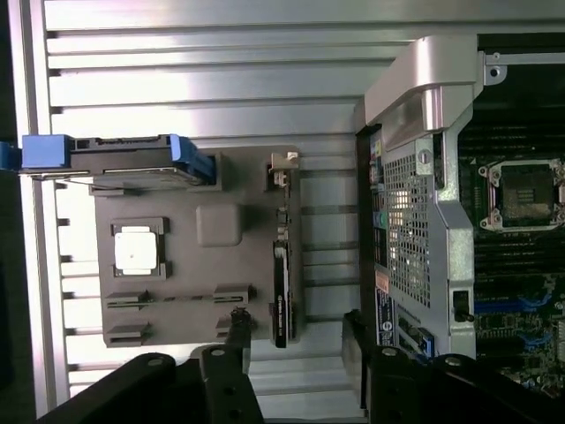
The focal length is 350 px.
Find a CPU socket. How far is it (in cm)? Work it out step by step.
Pixel: (526, 189)
Opposite edges: (521, 161), (523, 231)
Span in the image = sqrt((523 - 521)^2 + (231 - 161)^2) = 70 px
True span: about 7.4 cm
Depth = focal length * true span / span in the image = 350 * 7.4 / 70 = 37.0 cm
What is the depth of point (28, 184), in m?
0.368
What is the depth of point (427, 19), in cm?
37.7
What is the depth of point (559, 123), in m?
0.363
